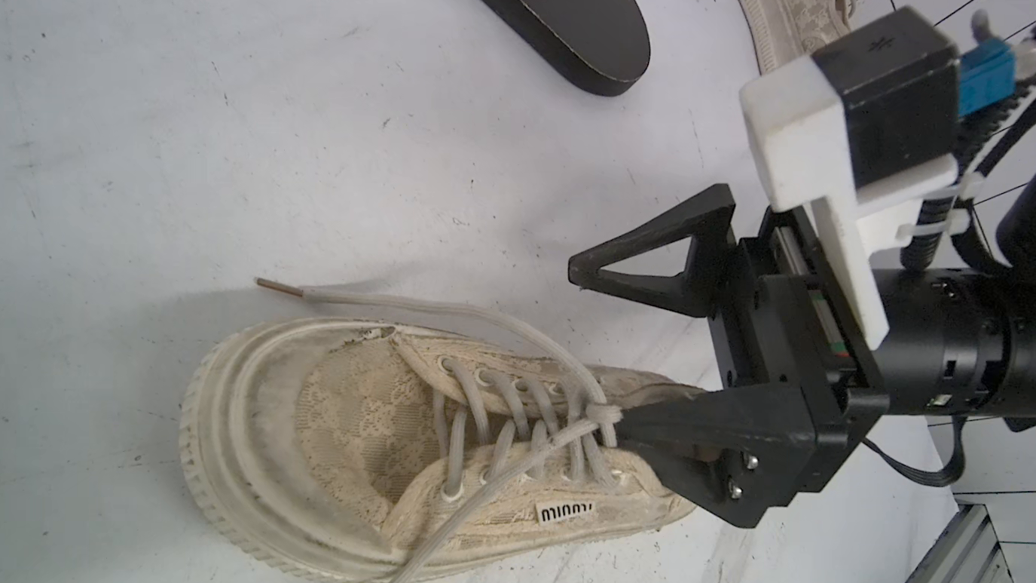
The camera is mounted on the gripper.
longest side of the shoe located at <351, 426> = 172 mm
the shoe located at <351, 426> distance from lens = 181 mm
